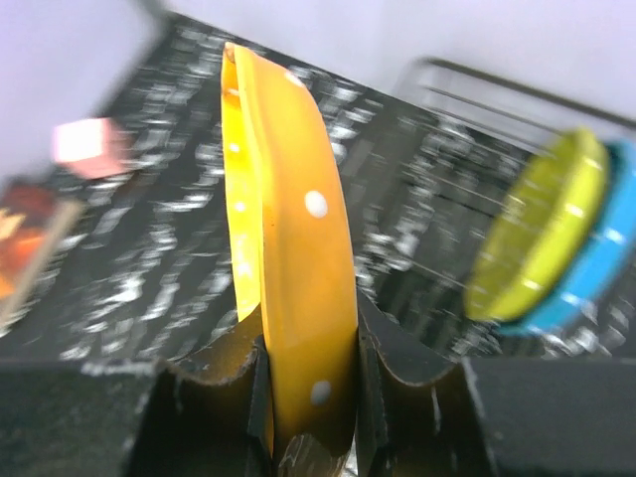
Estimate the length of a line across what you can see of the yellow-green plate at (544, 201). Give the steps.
True span ≈ 16.6 cm
Edges: (493, 319), (589, 132)
Span in pixels = √((589 - 493)² + (319 - 132)²) = 210 px
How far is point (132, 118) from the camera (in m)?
0.597
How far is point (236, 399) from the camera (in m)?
0.065
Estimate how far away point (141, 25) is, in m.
0.647
